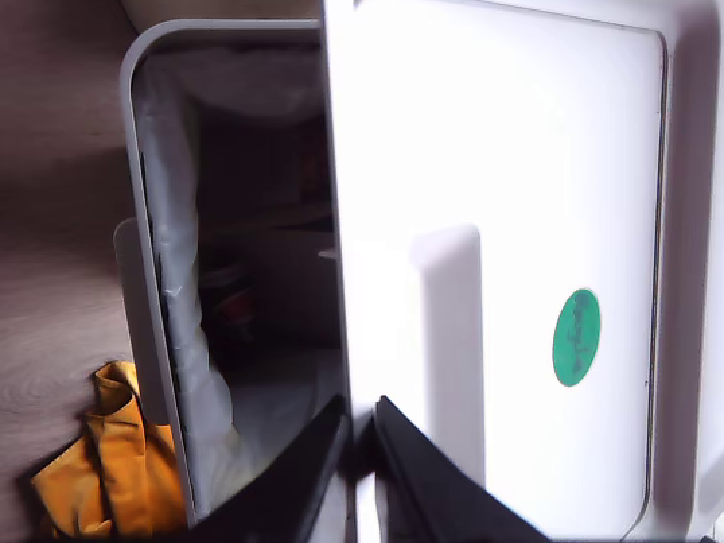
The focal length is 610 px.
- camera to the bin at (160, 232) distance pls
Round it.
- I'd say 25cm.
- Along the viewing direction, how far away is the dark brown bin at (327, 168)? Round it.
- I can't see the dark brown bin here.
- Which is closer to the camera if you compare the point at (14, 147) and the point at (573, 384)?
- Looks like the point at (573, 384).
